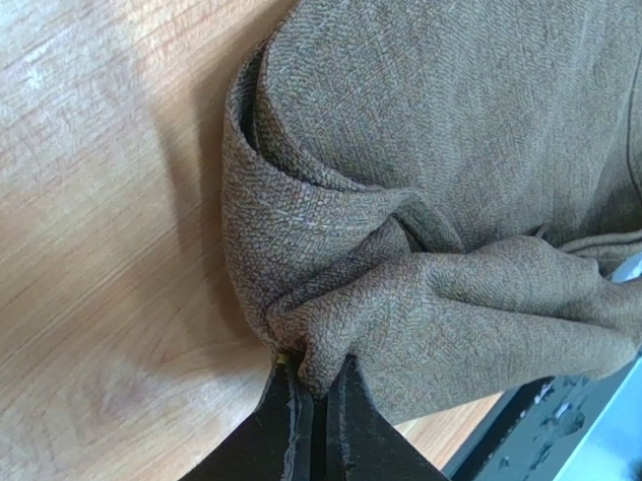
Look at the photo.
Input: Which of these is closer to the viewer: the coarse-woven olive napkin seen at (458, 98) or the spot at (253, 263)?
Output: spot at (253, 263)
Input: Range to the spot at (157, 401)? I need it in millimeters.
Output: 144
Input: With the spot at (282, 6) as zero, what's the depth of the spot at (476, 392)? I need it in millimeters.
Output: 56
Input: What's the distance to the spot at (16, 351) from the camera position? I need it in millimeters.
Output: 115
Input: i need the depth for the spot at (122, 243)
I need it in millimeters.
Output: 123
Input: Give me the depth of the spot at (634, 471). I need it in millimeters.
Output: 693
